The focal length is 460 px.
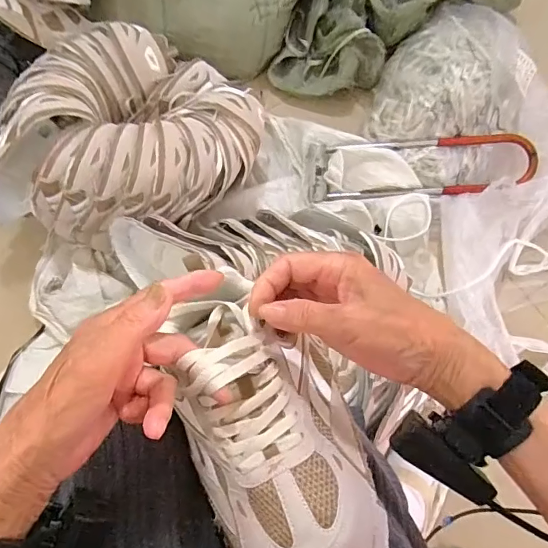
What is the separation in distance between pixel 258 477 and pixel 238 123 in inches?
23.47

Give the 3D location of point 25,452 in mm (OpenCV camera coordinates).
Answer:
(-128, 92, 231)

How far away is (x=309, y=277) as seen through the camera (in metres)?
0.325

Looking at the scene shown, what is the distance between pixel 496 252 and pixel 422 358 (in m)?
0.498

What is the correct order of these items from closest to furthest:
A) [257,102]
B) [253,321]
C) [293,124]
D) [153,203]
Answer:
[253,321] < [153,203] < [257,102] < [293,124]

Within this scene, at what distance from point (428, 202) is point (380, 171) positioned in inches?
3.85

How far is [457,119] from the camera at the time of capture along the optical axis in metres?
0.810

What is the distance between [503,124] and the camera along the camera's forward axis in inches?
31.81

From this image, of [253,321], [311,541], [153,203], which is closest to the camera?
[311,541]

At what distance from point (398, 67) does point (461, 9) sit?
0.151 m

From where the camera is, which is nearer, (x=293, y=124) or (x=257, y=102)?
(x=257, y=102)

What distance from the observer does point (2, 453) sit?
0.754 ft

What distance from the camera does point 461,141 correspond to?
0.807 meters

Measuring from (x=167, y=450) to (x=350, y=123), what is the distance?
77.0cm

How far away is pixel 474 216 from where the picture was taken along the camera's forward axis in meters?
0.739

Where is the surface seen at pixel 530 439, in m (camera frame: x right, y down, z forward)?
(0.148, 0.095, 0.260)

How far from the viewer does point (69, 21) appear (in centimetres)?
85.5

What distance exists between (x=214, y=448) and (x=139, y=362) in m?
0.082

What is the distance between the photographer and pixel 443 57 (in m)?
0.833

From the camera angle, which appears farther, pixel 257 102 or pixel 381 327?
pixel 257 102

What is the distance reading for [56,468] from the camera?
9.85 inches

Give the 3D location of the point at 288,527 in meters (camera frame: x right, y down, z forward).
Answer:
(0.009, 0.162, 0.284)
